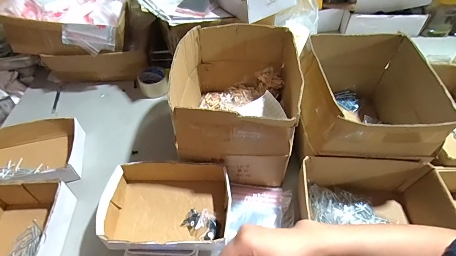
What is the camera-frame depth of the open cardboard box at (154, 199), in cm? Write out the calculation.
Opposite edges: (98, 206), (231, 206)
True size across the view ≈ 27.8 cm
Size in the image = 231 - 98 = 133 px
Focal length ≈ 280 px
Depth = focal length * true size / size in the image = 280 * 27.8 / 133 = 58.5 cm
